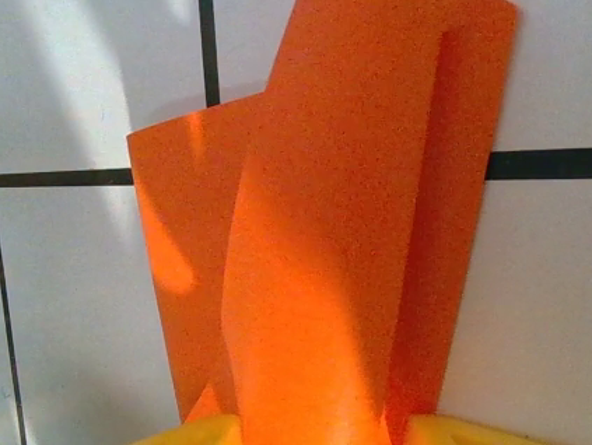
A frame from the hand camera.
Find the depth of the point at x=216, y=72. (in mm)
That's 108 mm.
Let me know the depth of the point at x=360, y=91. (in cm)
The point at x=360, y=91 sits about 7.7 cm away.
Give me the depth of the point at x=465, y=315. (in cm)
That's 8.2 cm.
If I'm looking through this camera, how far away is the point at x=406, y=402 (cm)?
Looks like 8.7 cm.
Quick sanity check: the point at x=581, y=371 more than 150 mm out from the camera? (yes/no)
No
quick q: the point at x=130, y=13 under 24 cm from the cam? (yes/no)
Yes
